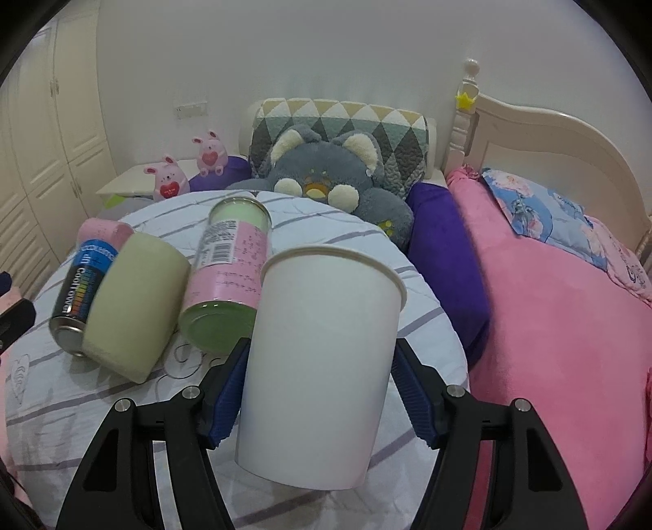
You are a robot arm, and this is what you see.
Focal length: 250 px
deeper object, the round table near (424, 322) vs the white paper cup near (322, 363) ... round table
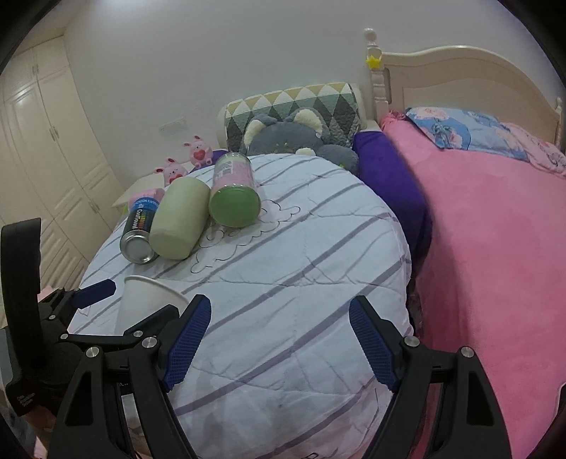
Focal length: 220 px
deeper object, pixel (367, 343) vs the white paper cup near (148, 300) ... white paper cup near (148, 300)
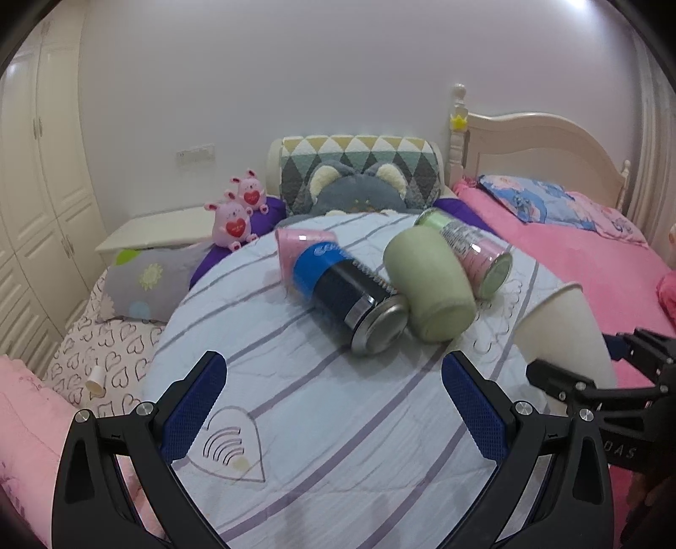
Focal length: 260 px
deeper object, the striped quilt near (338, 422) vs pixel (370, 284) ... pixel (370, 284)
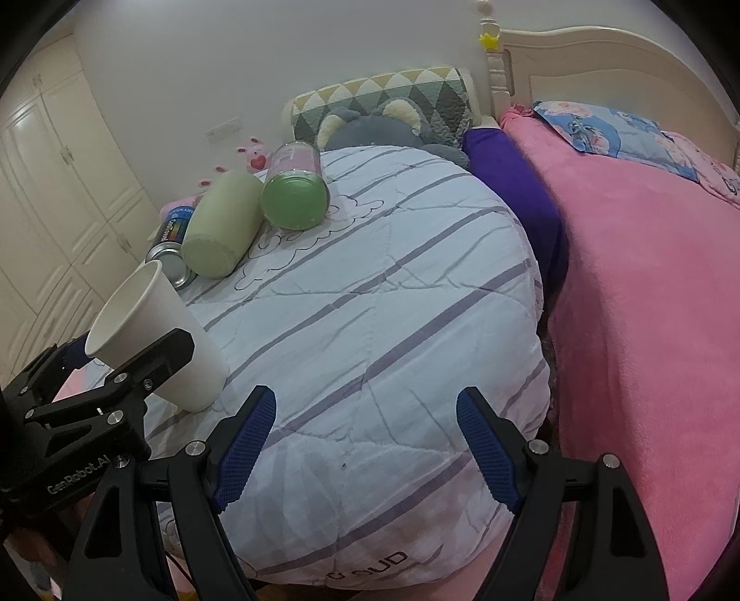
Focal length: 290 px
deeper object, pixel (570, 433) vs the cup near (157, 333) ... pixel (570, 433)
